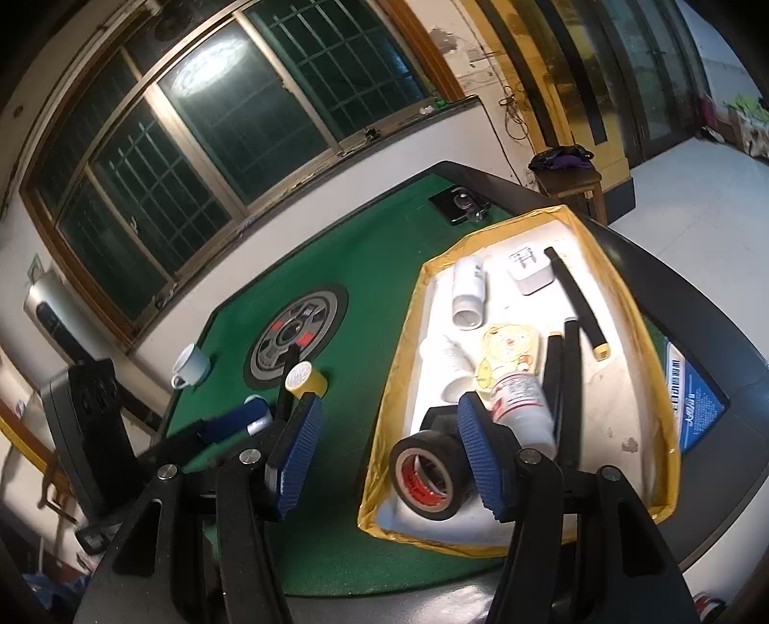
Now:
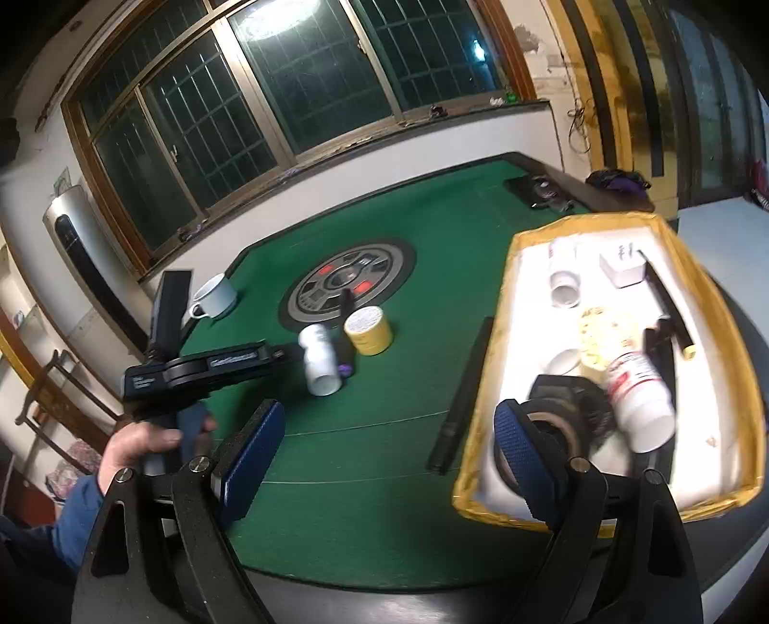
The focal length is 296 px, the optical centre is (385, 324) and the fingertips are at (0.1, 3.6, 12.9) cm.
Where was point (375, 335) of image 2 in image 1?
[308, 388]
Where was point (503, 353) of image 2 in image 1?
[406, 388]
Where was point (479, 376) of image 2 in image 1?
[377, 415]
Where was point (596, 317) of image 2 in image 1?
[491, 338]
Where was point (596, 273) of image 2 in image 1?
[505, 284]
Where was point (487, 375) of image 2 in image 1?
[383, 413]
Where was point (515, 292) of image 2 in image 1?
[418, 324]
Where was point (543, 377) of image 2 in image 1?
[434, 409]
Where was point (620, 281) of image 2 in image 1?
[526, 288]
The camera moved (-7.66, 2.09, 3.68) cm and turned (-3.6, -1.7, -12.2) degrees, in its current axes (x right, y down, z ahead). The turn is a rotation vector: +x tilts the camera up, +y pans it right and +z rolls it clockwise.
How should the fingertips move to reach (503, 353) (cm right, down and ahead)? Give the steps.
Same point in image 1: (406, 388)
Lens distortion: too large to triangulate
Depth: about 22.0 cm
Right of the camera: about 9.3 cm
Down from the camera: about 2.3 cm
From the fingertips = (right, down, depth) - fingertips = (9.3, 2.3, 22.0) - (0.1, 3.6, 12.9) = (9.2, -1.3, 9.1) cm
If I closed now, would that point be between the fingertips? no
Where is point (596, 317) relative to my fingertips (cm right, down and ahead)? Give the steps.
Same point in image 1: (491, 338)
Lens distortion: too large to triangulate
Depth: about 19.0 cm
Right of the camera: about 16.5 cm
Down from the camera: about -0.6 cm
From the fingertips = (right, down, depth) - fingertips = (16.5, -0.6, 19.0) - (0.1, 3.6, 12.9) = (16.4, -4.2, 6.1) cm
If I closed now, would that point be between the fingertips? no
